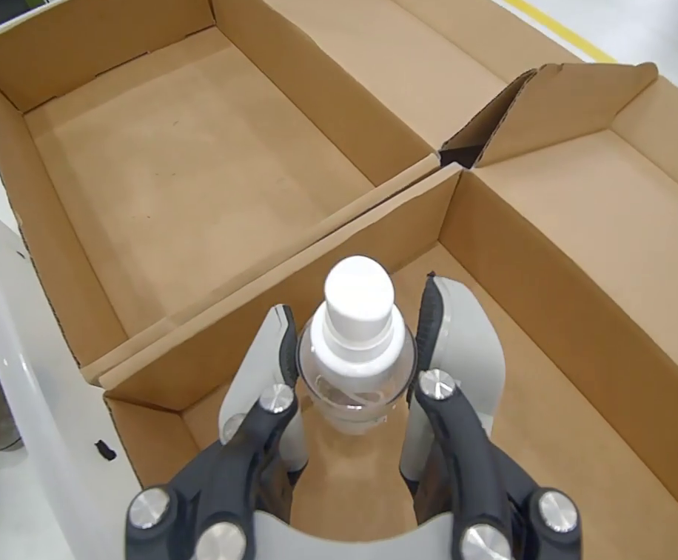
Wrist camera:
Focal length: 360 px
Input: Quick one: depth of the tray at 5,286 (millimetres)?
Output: 153
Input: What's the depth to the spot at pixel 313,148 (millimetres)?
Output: 295
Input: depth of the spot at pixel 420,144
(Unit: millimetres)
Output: 207
